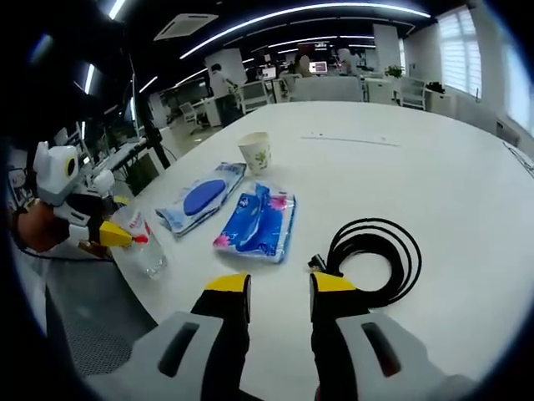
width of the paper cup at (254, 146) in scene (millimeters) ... 58
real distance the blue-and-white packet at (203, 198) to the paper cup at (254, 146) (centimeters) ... 15
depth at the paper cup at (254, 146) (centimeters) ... 35
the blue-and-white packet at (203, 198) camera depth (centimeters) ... 35
